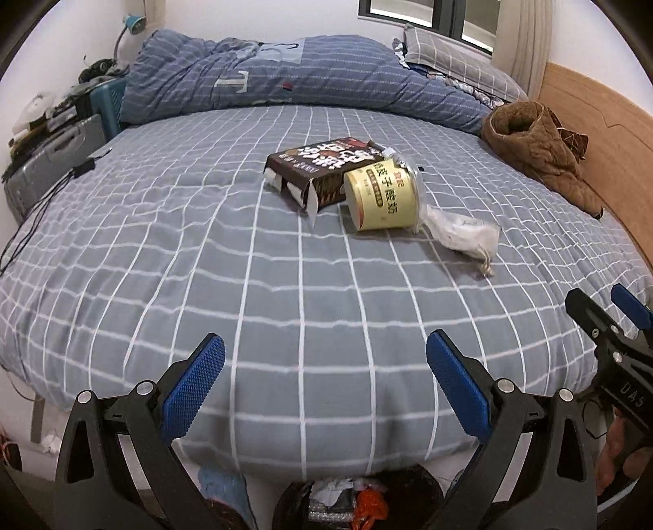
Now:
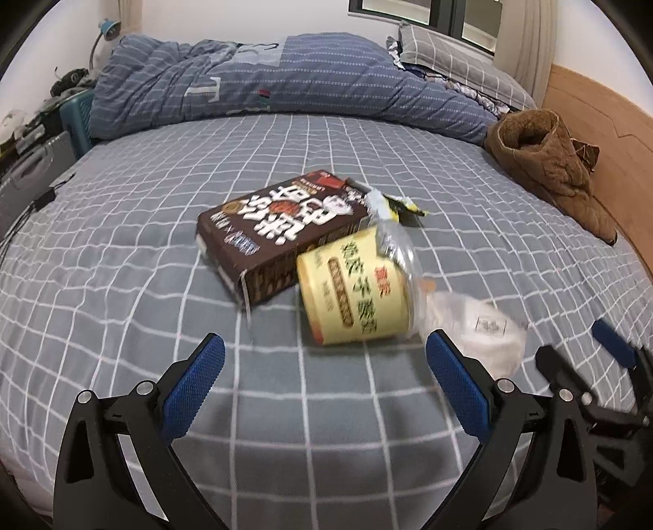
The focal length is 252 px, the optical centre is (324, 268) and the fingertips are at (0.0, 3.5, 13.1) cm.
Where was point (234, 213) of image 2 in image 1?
[295, 154]
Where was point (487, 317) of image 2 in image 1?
[471, 221]
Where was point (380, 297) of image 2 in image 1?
[398, 187]
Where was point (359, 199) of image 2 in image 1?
[378, 153]
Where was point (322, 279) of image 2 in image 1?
[363, 178]
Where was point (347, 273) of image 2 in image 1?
[378, 175]
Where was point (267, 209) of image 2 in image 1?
[318, 153]
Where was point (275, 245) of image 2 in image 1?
[328, 169]
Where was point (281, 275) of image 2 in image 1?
[330, 191]
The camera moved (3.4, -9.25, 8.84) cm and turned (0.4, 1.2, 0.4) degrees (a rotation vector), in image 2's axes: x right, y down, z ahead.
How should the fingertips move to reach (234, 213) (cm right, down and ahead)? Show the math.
Match in image 1: (295, 154)
Lens distortion: too large to triangulate
Depth by eye ≈ 20.2 cm
Right of the camera ≈ -7.7 cm
Down from the camera ≈ -4.7 cm
From the fingertips = (right, down, depth) - fingertips = (-7.7, -4.7, 20.2) - (0.0, 3.5, 13.1) = (-7.7, -8.2, 7.1) cm
Is that point where the fingertips would close? no
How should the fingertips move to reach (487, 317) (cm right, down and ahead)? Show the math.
Match in image 1: (471, 221)
Lens distortion: too large to triangulate
Depth by eye ≈ 16.5 cm
Right of the camera ≈ 12.8 cm
Down from the camera ≈ 3.9 cm
From the fingertips = (right, down, depth) - fingertips = (12.8, 3.9, 16.5) - (0.0, 3.5, 13.1) = (12.8, 0.4, 3.4) cm
Is that point where the fingertips would close? no
